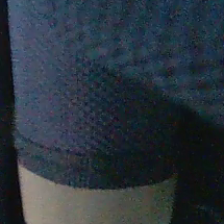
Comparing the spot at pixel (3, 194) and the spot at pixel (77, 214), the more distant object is the spot at pixel (3, 194).
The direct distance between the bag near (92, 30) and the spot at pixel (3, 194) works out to 51 mm.
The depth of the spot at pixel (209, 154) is 76 mm.
